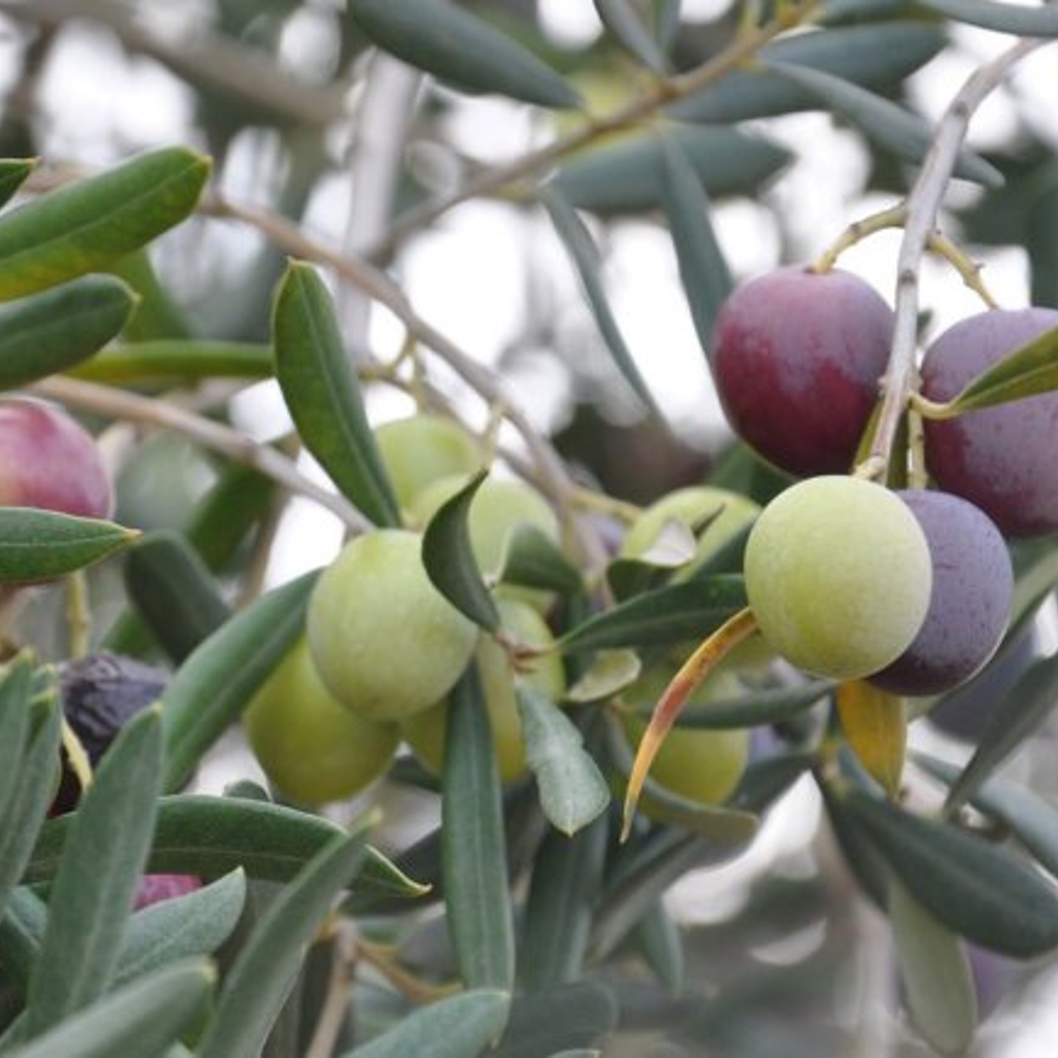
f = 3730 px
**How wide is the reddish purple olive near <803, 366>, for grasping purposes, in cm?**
1.6 cm

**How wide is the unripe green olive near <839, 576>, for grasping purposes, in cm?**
1.7 cm

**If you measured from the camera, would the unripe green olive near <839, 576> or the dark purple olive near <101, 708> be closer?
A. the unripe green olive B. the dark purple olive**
A

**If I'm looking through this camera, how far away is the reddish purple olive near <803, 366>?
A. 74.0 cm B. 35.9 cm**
B

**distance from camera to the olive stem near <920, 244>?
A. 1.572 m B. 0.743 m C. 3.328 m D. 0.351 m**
D

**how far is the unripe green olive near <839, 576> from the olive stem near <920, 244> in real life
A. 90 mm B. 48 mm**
B

